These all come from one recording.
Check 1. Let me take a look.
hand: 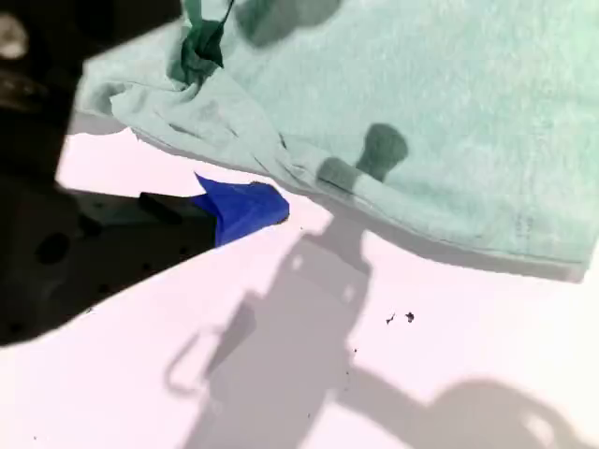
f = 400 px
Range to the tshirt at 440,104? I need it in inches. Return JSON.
{"answer_in": 5.7}
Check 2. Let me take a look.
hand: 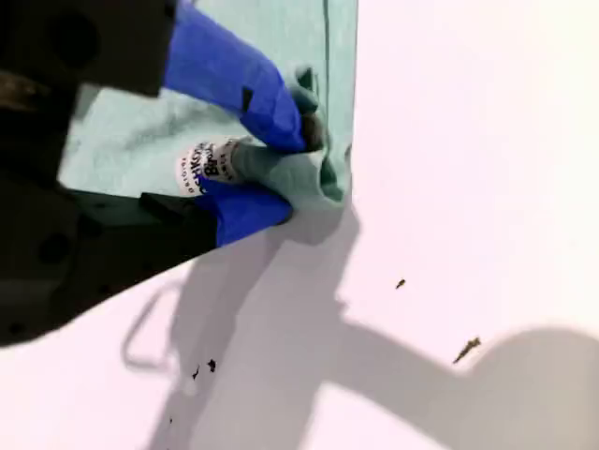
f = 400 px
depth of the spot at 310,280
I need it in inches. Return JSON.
{"answer_in": 4.3}
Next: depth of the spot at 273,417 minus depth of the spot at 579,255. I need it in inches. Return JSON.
{"answer_in": 1.3}
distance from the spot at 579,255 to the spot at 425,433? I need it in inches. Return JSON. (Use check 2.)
{"answer_in": 2.1}
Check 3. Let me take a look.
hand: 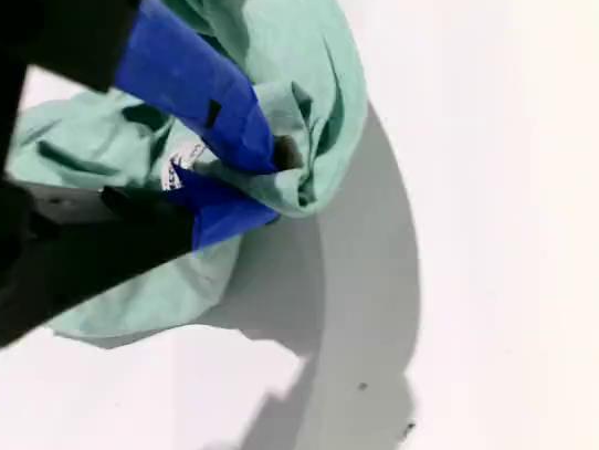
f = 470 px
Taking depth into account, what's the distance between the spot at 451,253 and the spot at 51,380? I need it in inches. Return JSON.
{"answer_in": 7.7}
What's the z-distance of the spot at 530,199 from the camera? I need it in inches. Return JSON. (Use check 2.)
{"answer_in": 3.3}
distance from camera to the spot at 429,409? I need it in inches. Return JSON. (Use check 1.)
{"answer_in": 5.0}
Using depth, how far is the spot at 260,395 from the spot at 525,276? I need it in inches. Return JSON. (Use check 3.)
{"answer_in": 4.0}
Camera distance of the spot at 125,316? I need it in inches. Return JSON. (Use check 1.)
{"answer_in": 7.9}
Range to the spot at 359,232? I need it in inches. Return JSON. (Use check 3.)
{"answer_in": 6.4}
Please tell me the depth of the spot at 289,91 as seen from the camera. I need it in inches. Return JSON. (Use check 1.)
{"answer_in": 6.9}
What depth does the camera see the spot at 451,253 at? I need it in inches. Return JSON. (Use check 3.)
{"answer_in": 5.7}
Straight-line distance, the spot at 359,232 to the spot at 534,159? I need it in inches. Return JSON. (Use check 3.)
{"answer_in": 2.3}
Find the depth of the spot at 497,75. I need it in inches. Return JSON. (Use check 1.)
{"answer_in": 5.4}
